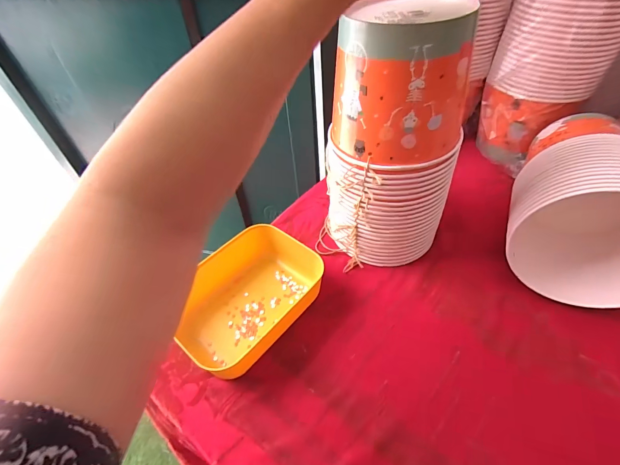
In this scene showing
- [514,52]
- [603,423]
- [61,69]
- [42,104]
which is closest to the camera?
[603,423]

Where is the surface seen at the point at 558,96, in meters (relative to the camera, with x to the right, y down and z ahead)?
(0.391, -0.214, 0.503)

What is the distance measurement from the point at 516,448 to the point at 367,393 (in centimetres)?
15.0

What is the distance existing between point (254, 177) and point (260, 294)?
414 mm

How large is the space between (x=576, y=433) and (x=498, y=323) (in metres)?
0.12

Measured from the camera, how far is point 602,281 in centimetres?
40.4

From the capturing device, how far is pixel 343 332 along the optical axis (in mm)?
412

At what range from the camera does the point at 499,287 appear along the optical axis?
43.1 cm

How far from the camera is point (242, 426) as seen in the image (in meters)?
0.34

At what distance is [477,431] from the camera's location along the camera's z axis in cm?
32.8

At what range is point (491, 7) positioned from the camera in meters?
0.52

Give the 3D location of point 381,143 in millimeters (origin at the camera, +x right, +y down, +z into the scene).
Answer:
(76, -94, 338)

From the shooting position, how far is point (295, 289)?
1.500 ft

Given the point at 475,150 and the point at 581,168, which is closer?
the point at 581,168

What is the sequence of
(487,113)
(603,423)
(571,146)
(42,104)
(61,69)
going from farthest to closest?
(42,104)
(61,69)
(487,113)
(571,146)
(603,423)

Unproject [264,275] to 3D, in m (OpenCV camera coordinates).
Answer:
(-0.069, 0.065, 0.477)

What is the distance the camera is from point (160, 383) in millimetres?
381

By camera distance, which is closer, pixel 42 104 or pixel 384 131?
pixel 384 131

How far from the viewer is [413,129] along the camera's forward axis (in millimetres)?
327

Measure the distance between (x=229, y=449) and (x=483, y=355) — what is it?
30.3 centimetres

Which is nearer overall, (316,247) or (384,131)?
(384,131)

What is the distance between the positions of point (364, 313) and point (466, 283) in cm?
14.8

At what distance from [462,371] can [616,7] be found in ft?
1.69
